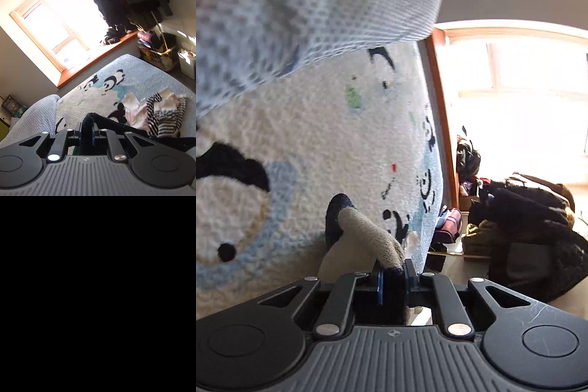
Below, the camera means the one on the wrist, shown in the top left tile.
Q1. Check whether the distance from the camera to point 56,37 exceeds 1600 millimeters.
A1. Yes.

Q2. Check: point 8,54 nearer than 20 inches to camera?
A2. No.

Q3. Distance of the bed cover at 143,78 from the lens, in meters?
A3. Approximately 0.699 meters.

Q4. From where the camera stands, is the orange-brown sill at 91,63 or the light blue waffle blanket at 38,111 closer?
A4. The light blue waffle blanket is closest.

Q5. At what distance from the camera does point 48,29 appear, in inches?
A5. Maybe 74.5 inches.

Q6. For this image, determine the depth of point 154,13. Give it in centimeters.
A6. Estimated at 84.1 centimeters.

